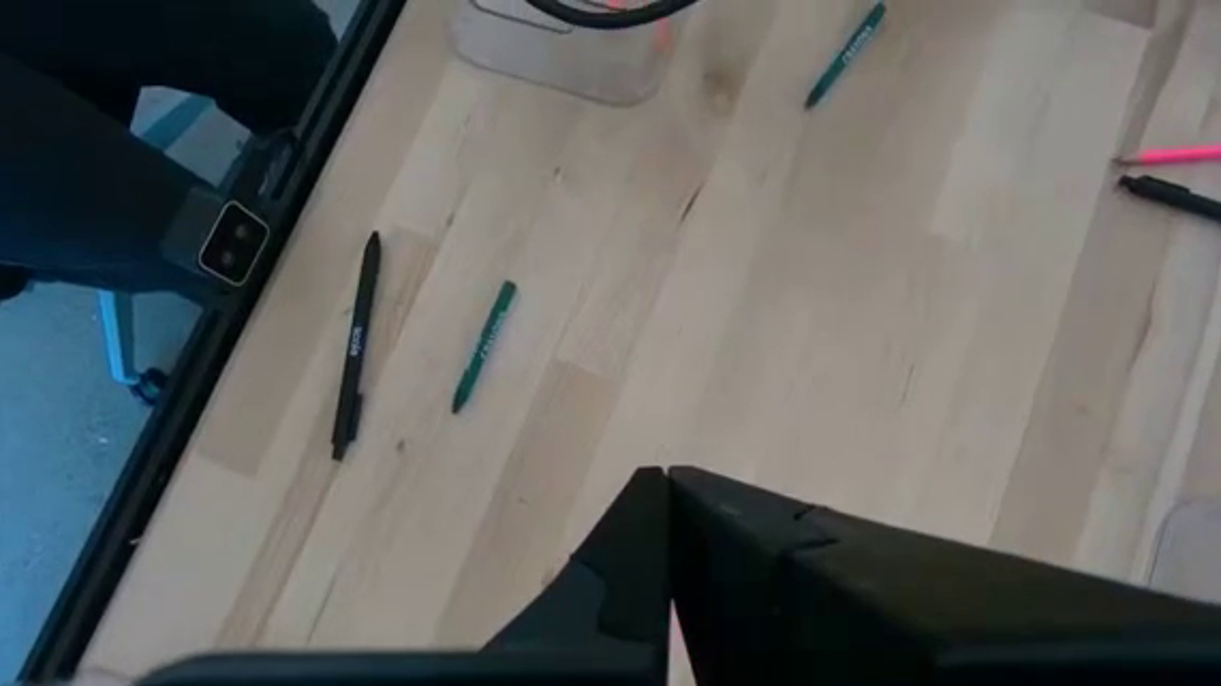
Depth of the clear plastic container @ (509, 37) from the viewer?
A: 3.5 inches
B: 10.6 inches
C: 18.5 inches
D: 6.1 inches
C

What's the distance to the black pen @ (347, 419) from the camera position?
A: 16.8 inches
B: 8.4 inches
A

